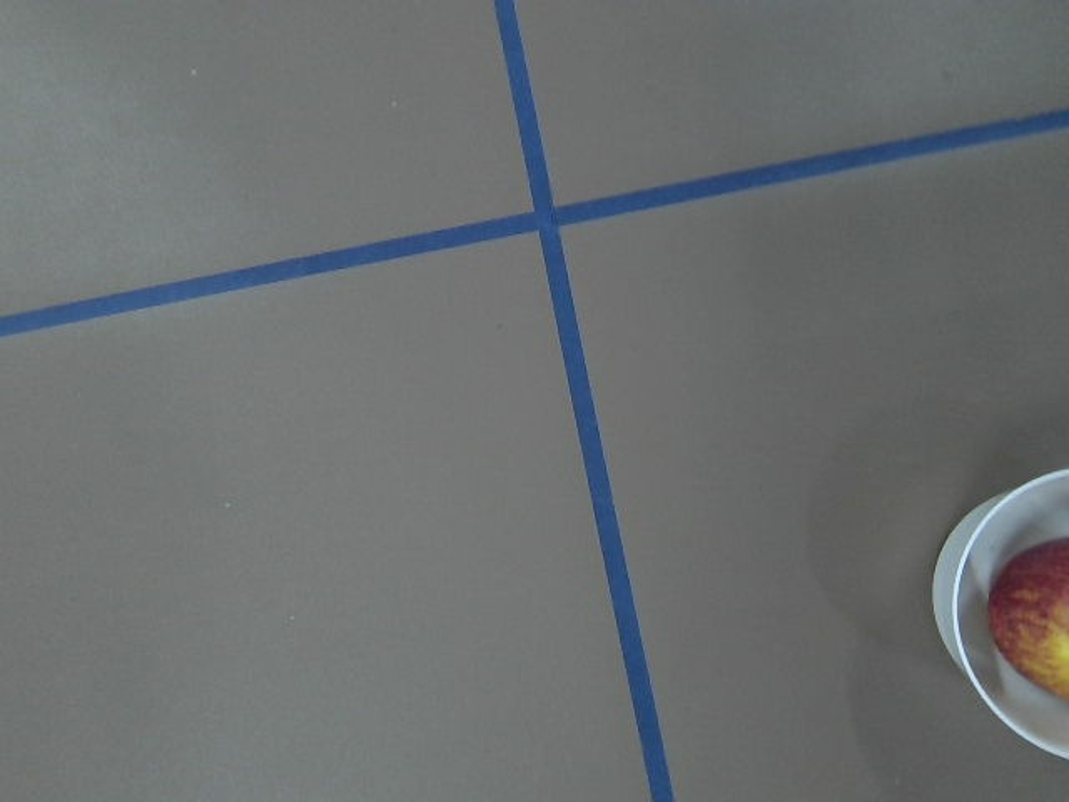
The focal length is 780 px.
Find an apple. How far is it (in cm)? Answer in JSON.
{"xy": [1029, 593], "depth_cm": 34.1}
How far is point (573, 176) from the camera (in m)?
0.38
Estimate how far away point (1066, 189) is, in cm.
37.4
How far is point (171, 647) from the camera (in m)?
0.37
